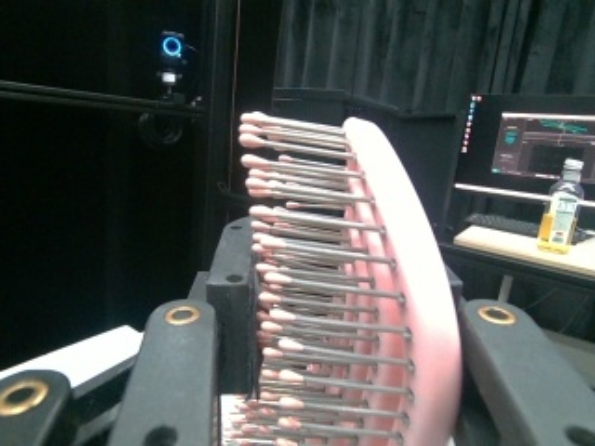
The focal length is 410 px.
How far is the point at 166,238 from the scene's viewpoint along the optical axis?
1.475 m

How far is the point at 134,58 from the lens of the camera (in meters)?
1.223

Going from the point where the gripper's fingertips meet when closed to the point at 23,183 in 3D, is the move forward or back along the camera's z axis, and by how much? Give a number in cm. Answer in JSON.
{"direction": "forward", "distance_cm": 94.5}

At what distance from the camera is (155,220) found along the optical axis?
1.429m

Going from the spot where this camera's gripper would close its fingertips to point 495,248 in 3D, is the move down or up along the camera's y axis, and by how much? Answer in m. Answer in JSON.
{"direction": "down", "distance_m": 0.060}

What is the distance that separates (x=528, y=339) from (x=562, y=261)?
1144 mm

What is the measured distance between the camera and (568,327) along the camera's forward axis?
1601mm

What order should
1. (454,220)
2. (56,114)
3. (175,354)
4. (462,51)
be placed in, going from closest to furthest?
(175,354) < (56,114) < (454,220) < (462,51)

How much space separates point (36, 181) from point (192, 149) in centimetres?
54.1

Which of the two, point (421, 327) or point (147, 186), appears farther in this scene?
point (147, 186)

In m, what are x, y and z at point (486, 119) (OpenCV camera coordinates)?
(0.654, -0.359, 1.430)

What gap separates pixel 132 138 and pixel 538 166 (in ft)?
4.404

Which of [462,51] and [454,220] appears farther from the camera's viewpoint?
[462,51]

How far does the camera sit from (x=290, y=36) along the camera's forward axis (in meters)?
2.214

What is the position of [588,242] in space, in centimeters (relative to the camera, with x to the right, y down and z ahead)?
(74.4, 5.0, 106.3)

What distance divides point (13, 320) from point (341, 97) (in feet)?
4.076

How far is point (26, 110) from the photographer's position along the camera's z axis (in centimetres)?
102.4

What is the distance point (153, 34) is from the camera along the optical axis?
124.9cm

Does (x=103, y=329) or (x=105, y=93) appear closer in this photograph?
(x=105, y=93)

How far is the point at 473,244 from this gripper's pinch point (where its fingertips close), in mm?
1093

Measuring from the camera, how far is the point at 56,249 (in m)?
1.174

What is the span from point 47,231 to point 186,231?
1.638ft

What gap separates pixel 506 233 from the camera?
130.8 cm

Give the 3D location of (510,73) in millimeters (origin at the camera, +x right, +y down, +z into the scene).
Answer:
(907, -640, 1756)

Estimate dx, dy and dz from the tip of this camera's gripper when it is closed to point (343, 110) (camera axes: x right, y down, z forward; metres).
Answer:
(0.156, -0.404, 1.324)

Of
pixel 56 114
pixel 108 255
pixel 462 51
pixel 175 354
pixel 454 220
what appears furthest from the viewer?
pixel 462 51

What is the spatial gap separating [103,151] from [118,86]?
0.667 feet
